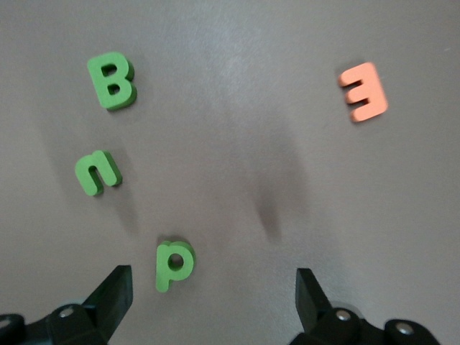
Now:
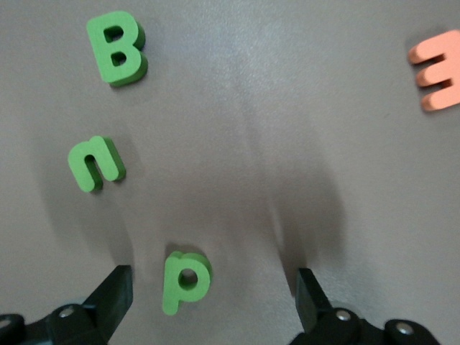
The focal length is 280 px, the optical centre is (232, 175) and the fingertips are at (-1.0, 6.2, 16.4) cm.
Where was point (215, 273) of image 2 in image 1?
[198, 256]
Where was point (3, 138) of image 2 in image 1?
[20, 154]
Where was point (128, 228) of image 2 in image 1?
[125, 224]
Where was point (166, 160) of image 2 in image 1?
[154, 167]
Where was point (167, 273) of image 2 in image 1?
[159, 258]
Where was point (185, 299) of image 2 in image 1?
[174, 278]
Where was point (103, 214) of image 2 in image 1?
[104, 213]
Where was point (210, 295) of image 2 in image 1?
[194, 274]
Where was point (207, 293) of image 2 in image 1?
[192, 272]
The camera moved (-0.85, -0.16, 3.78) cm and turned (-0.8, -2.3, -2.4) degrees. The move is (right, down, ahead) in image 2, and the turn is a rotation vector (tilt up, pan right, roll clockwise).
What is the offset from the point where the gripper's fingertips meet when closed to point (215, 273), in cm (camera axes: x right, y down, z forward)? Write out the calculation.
In image 1: (198, 256)
Lens distortion: small
Without the rotation = (198, 256) rotated by (0.8, 2.3, 2.4) degrees = (206, 250)
Disparity in y = 250 - 273 = -23 px
Pixels from centre = 250 - 175 = 75 px
Depth = (focal length * move down - pixels from centre * move ahead) / disparity = (280 * (-0.16) - 75 * 3.78) / (-23) = (-44.8 - 283.5) / (-23) = -328.3 / (-23) = 14.3 cm
Right of the camera = (x - centre x) * depth / focal length = (215 - 232) * 14.3 / 280 = -0.9 cm
Down from the camera = (y - centre y) * depth / focal length = (273 - 175) * 14.3 / 280 = 5.0 cm
From the fingertips = (right, down, depth) - fingertips = (-0.9, 5.0, 14.3) - (-1.0, 6.2, 16.4) = (0.1, -1.2, -2.1) cm
Would the fingertips close on that exact spot? maybe
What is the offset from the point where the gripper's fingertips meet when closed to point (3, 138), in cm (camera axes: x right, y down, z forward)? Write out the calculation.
In image 1: (20, 154)
Lens distortion: small
Without the rotation = (20, 154) rotated by (0.8, 2.3, 2.4) degrees = (38, 142)
Disparity in x = 38 - 3 = 35 px
Pixels from centre = 38 - 232 = -194 px
Depth = (focal length * move right - pixels from centre * move ahead) / disparity = (280 * (-0.85) - (-194) * 3.78) / 35 = (-238 - (-733.32)) / 35 = 495.32 / 35 = 14.2 cm
Right of the camera ≈ -11.8 cm
Down from the camera ≈ -1.9 cm
From the fingertips = (right, down, depth) - fingertips = (-11.8, -1.9, 14.2) - (-1.0, 6.2, 16.4) = (-10.8, -8.1, -2.2) cm
Would the fingertips close on that exact spot? no
